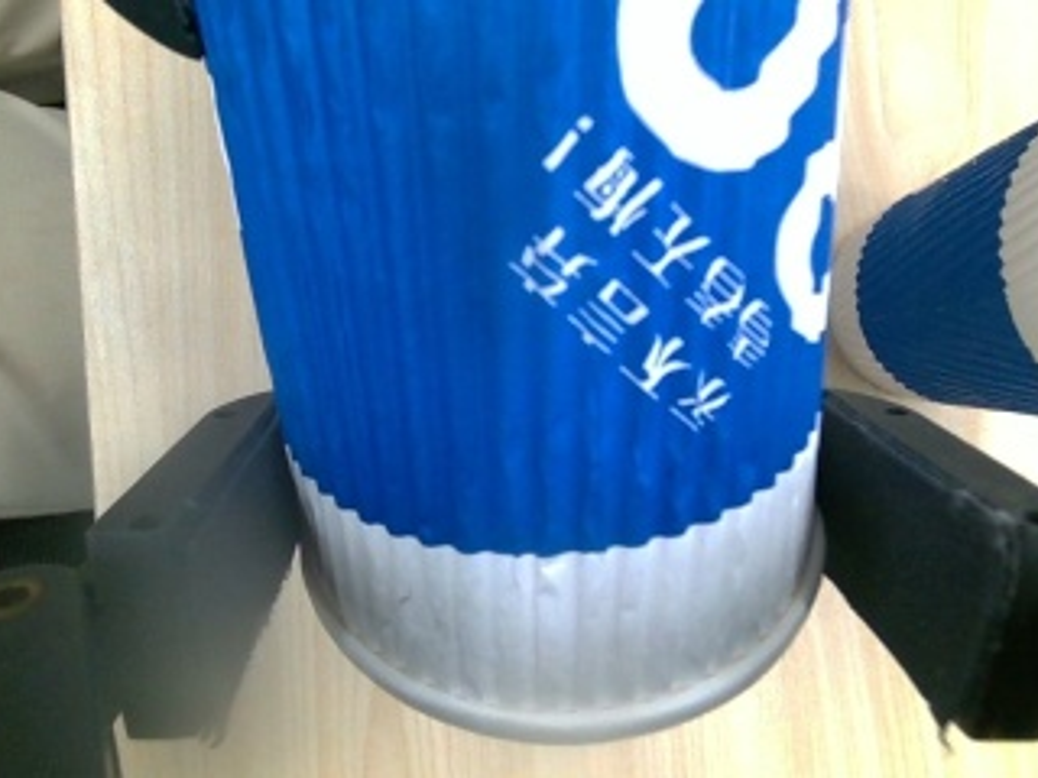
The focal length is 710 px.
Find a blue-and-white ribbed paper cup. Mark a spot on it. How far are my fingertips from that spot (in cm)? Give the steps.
Where the fingertips would meet: pixel (540, 428), depth ≈ 11.2 cm
Blue-and-white ribbed paper cup: pixel (536, 173), depth ≈ 5.0 cm
Ahead = object depth - fingertip depth = 5.0 - 11.2 = -6.2 cm
Right of the fingertips ≈ -0.5 cm
Down from the fingertips ≈ -2.2 cm
Straight-line distance = √(ahead² + right² + down²) = √((-6.2)² + (-0.5)² + (-2.2)²) = 6.6 cm
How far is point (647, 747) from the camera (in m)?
0.196
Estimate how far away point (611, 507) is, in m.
0.063
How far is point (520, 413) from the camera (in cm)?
5.9
